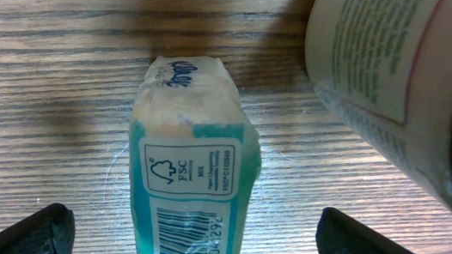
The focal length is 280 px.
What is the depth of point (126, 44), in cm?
9.4
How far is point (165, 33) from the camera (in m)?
0.09
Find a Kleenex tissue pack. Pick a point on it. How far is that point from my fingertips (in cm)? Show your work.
Where the fingertips would meet: at (188, 220), depth ≈ 9.5 cm
Kleenex tissue pack: at (195, 159), depth ≈ 5.2 cm
Ahead = object depth − fingertip depth = 5.2 − 9.5 = -4.3 cm
Right of the fingertips ≈ 0.2 cm
Down from the fingertips ≈ -2.7 cm
Straight-line distance = √(ahead² + right² + down²) = √((-4.3)² + 0.2² + (-2.7)²) = 5.1 cm
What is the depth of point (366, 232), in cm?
7.3
